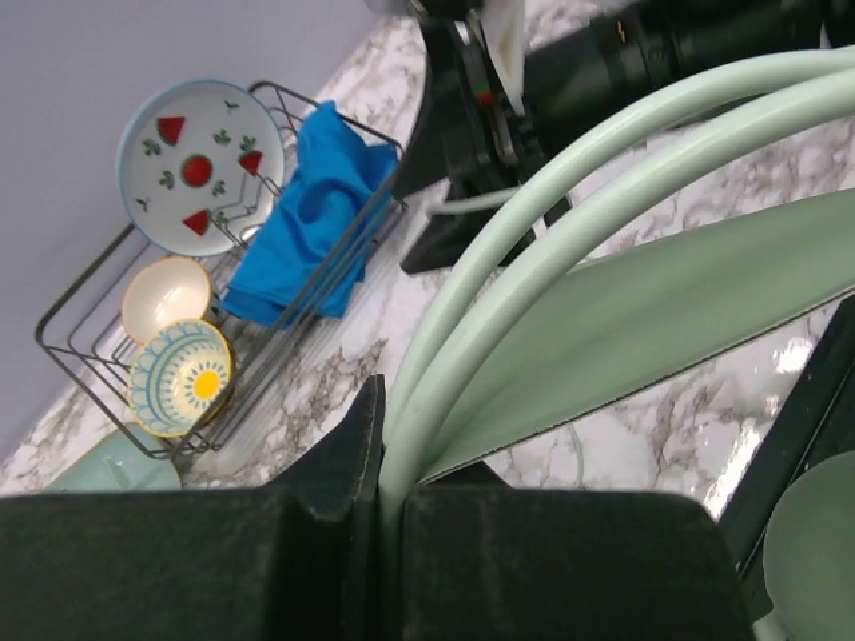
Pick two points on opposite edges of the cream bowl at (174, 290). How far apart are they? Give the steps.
Actual size ≈ 11.4 cm
Edge pixels: (121, 312), (211, 280)
Apparent size = √((211 - 121)² + (312 - 280)²) = 96 px
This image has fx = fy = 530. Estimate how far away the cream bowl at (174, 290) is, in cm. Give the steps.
Depth = focal length × actual size / apparent size = 530 × 11.4 / 96 = 62.9 cm
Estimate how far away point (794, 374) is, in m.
0.505
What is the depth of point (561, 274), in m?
0.071
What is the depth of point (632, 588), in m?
0.030
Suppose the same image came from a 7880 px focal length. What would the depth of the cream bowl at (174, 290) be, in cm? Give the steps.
Depth = focal length × actual size / apparent size = 7880 × 11.4 / 96 = 935.8 cm
